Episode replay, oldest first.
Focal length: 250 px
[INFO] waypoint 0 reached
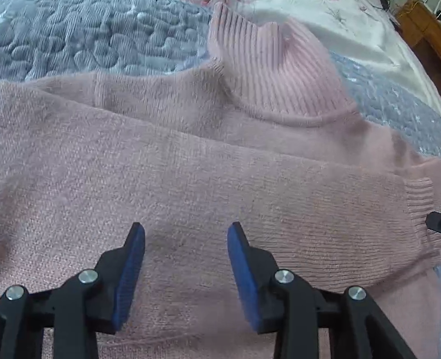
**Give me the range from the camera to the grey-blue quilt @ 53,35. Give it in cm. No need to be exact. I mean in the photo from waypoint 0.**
about 15 centimeters

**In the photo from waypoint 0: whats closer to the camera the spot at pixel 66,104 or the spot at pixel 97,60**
the spot at pixel 66,104

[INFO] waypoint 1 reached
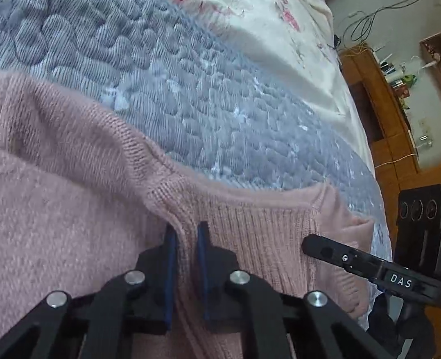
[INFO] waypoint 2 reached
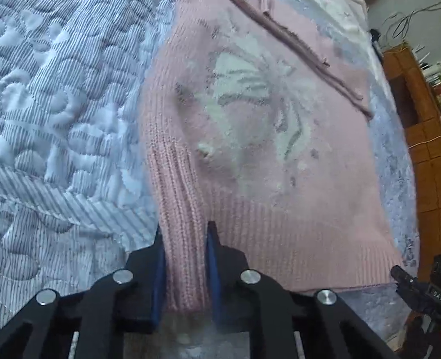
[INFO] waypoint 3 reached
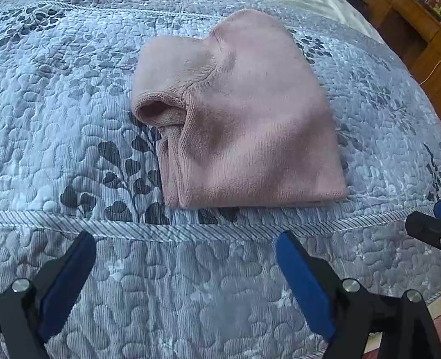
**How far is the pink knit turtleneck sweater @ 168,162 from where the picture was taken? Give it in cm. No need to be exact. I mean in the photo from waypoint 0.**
about 16 centimeters

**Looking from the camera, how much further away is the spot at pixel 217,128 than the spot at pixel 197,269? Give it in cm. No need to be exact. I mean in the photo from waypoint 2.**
about 7 centimeters

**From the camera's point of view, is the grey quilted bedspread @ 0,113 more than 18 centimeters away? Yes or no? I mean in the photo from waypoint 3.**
yes

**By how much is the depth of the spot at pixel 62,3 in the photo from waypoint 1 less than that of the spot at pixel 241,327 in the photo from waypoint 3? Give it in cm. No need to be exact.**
12 centimeters

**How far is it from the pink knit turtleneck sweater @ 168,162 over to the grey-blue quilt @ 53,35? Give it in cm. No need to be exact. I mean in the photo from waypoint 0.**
about 15 centimeters

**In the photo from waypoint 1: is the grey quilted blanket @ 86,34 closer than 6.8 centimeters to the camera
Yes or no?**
no

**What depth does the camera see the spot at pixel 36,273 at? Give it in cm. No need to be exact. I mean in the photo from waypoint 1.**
about 7 centimeters

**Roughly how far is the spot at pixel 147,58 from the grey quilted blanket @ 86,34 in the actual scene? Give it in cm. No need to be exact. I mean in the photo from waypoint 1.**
about 6 centimeters

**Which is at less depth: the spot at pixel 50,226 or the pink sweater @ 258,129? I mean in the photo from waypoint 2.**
the spot at pixel 50,226

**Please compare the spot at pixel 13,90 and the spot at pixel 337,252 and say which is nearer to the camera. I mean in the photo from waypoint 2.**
the spot at pixel 13,90

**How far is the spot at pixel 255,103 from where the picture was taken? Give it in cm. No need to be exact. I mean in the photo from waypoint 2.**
about 22 centimeters

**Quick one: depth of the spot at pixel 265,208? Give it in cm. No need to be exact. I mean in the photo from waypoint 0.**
about 17 centimeters

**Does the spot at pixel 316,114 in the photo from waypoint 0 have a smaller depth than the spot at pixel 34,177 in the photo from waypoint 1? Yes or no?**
no

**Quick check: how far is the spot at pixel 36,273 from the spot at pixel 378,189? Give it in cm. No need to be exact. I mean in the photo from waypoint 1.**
about 89 centimeters

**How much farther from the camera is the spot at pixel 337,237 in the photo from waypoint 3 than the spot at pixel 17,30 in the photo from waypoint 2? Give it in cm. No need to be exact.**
20 centimeters

